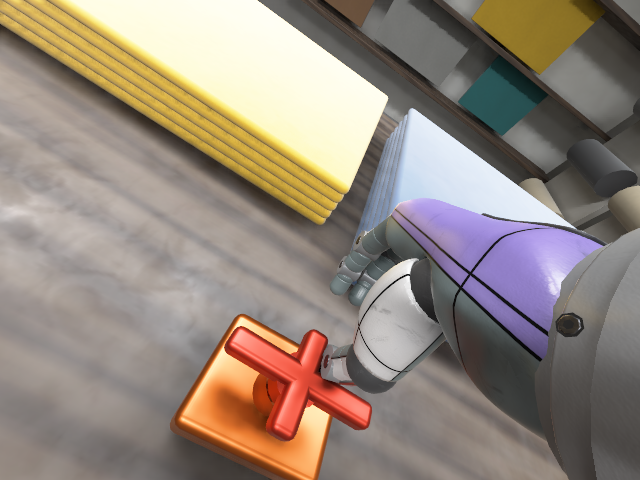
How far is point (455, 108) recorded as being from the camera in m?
2.70

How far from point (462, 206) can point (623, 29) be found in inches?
124.89

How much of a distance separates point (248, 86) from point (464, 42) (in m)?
2.92

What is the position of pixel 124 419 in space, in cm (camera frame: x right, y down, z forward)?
(-13.2, 12.1, 17.7)

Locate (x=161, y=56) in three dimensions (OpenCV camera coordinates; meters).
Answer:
(-0.175, -0.202, 0.291)

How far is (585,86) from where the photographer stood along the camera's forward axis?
8.088 feet

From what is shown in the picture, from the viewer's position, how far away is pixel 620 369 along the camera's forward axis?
0.03 m

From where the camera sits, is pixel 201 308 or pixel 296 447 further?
pixel 201 308

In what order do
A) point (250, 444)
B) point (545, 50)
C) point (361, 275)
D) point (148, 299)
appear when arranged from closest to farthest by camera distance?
point (250, 444)
point (361, 275)
point (148, 299)
point (545, 50)

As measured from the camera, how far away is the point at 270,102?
0.34 meters

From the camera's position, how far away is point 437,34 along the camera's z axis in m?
2.39

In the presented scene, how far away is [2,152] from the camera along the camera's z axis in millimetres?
236

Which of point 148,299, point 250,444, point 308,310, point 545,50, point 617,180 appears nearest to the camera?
point 250,444

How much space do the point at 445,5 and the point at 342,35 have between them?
1015 millimetres

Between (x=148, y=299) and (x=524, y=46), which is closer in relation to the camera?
(x=148, y=299)

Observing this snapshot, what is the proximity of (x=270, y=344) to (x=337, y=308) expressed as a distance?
0.572 feet

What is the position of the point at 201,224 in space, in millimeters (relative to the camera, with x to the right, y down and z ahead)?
(-129, -17, 288)

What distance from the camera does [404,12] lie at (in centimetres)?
236.0

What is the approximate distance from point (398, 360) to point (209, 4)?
22.98 inches

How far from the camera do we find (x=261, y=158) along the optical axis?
32.5 centimetres

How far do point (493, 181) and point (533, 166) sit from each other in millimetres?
3122

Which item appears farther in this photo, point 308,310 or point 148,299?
point 308,310

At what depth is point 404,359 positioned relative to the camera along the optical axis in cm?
9.1
